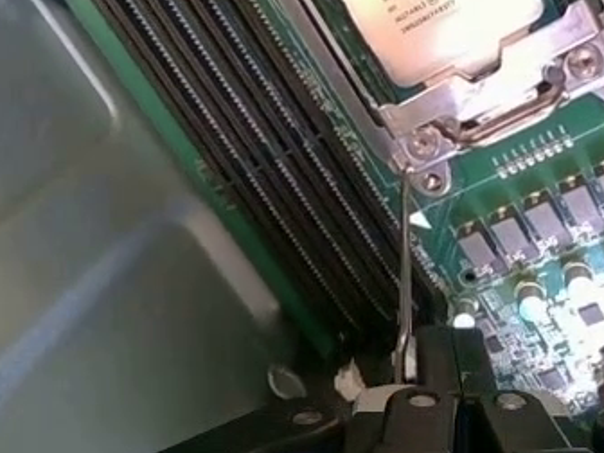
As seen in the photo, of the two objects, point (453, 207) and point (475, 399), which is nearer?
point (475, 399)

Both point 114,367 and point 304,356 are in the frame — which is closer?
point 114,367

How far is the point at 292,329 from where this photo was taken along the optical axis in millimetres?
232

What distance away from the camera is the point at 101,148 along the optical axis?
0.194 m

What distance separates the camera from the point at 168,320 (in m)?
0.193

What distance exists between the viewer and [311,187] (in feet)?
0.669

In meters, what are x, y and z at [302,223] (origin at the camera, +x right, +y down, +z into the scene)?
(0.001, -0.001, 0.210)

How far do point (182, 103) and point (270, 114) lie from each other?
0.083ft

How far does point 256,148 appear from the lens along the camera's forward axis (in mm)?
201

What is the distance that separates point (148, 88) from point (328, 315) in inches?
3.40

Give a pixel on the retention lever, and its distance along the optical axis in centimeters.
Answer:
(403, 254), 18.6 centimeters

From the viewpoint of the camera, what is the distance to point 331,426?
0.346 ft

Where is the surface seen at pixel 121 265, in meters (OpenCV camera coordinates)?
(-0.044, 0.009, 0.185)

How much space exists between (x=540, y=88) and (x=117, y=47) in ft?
0.380

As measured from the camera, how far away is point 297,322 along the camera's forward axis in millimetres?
232

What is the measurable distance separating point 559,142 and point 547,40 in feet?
0.105

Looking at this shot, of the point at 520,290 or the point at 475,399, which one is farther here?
the point at 520,290

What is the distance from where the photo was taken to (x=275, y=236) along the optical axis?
0.706 feet
